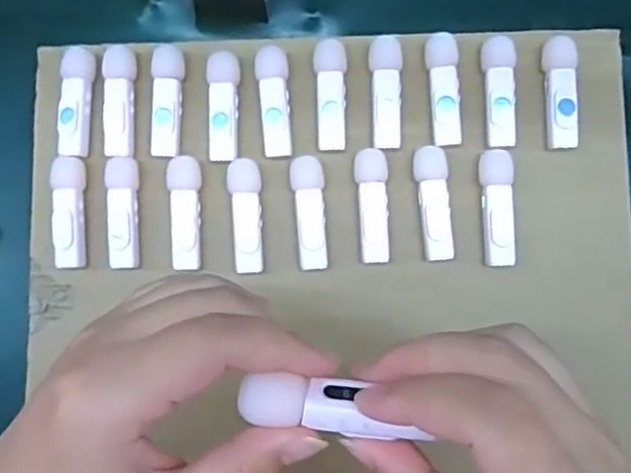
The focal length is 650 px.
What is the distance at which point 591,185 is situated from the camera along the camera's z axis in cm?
37.5

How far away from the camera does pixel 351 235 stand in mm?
378

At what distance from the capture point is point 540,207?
371mm

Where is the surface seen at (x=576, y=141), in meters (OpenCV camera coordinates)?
(0.148, -0.054, 0.370)

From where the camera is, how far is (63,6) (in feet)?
1.339

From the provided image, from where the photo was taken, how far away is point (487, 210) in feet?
1.198

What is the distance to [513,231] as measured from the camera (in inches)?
14.32

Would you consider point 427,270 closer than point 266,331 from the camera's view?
No

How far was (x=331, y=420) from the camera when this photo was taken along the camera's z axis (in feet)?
0.676

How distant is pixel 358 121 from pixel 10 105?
216mm

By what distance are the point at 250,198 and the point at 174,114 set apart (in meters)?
0.067

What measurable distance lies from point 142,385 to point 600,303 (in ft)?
0.901

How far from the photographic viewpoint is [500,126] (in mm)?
371

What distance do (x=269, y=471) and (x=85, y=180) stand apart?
242 mm

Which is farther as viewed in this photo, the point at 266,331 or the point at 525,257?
the point at 525,257

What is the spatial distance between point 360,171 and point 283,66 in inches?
2.95

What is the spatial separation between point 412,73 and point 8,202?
0.260 meters

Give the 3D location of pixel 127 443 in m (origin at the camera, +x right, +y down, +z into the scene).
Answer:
(-0.054, 0.059, 0.186)

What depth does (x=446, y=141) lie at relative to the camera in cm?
37.3

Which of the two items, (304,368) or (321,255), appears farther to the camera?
(321,255)

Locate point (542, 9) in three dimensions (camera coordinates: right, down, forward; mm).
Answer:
(135, -135, 389)
